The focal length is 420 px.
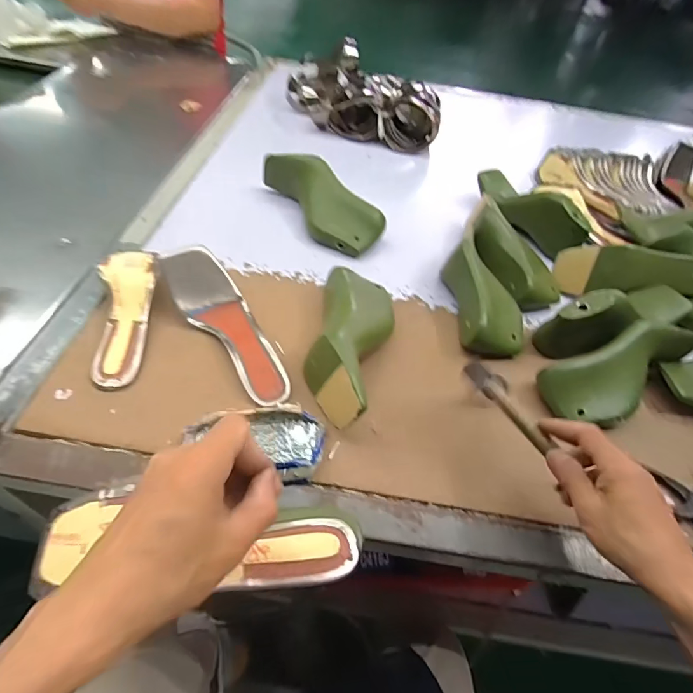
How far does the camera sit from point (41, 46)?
103.7 centimetres

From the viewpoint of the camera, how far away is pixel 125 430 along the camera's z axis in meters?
0.437

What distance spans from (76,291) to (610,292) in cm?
68.4

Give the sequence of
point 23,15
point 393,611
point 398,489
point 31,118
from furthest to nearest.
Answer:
1. point 23,15
2. point 31,118
3. point 393,611
4. point 398,489

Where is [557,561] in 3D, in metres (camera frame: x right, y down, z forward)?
(0.194, 0.198, 0.390)

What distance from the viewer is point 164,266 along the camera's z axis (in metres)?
0.511

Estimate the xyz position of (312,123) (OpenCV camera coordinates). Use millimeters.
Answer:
(-74, -484, 915)

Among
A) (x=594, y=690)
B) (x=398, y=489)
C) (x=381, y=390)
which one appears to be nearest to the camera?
(x=398, y=489)

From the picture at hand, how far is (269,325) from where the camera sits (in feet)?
1.764

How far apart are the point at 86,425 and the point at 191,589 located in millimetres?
298

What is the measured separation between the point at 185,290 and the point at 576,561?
509 mm

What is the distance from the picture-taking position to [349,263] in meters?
0.636

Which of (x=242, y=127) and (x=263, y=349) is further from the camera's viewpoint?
(x=242, y=127)

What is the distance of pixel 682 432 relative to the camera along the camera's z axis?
48.8 centimetres

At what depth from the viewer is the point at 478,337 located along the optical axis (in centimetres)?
52.9

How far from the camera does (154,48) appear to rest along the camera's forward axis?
1219mm

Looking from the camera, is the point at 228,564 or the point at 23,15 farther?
the point at 23,15

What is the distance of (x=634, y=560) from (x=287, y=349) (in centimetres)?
37.9

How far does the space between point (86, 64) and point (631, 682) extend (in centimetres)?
200.0

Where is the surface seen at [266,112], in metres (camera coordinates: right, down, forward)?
(-0.172, -0.505, 0.911)

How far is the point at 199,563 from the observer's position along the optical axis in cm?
21.3

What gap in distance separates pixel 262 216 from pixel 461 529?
0.543m

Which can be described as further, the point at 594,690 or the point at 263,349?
the point at 594,690
